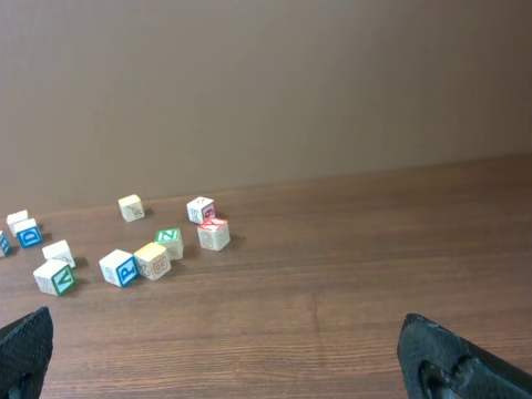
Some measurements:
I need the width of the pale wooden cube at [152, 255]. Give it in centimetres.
3.8 cm.
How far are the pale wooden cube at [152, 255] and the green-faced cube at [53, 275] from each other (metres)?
0.117 m.
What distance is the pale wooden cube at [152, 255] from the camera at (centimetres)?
42.6 cm.
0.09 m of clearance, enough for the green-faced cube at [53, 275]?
Yes.
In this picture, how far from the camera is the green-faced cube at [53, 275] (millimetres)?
419 mm.
